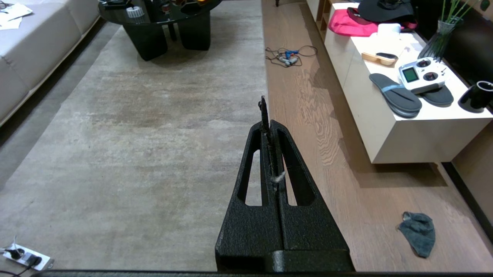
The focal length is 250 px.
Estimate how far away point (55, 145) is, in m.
1.454
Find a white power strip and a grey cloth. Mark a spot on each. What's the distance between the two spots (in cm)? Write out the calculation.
White power strip: pixel (45, 262), depth ≈ 102.4 cm
Grey cloth: pixel (416, 227), depth ≈ 104.5 cm
Offset in the image plane ≈ 154.7 cm
Depth offset = 104.5 − 102.4 = 2.1 cm
Distance = √(offset in the image plane² + depth offset²) = √(154.7² + 2.1²) = 154.7 cm
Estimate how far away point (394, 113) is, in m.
0.980
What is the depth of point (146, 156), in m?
1.379
